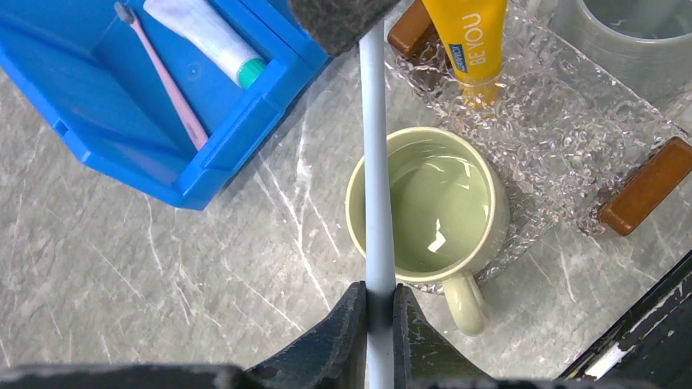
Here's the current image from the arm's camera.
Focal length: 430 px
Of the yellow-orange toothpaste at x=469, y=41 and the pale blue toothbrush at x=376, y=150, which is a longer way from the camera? The yellow-orange toothpaste is deeper.
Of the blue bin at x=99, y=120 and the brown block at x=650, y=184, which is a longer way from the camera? The blue bin is deeper.
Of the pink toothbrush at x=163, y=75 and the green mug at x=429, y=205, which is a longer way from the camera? The pink toothbrush is deeper.
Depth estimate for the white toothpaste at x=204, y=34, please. It's 36.2 cm away.
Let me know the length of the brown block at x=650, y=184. My estimate is 5.9 cm.
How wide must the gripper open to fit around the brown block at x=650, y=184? Looks like 2.2 cm.
